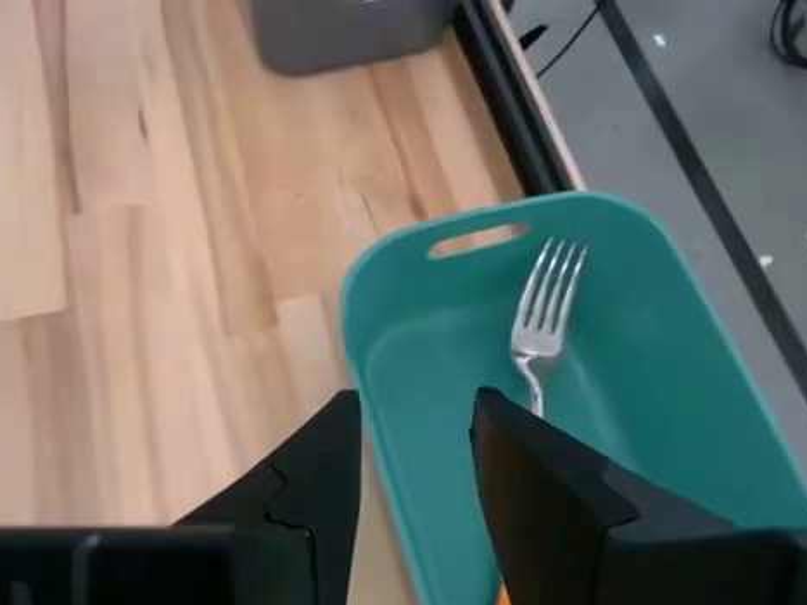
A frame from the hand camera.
[request] Laying a cloth over one half of the frame, right or left, which half leaves the part of the teal bin located at column 652, row 394 covered?
[reply] right
[request] Within the frame, could more equal-width items be lined up side by side to the right of the teal bin located at column 652, row 394 than to its left?
[reply] no
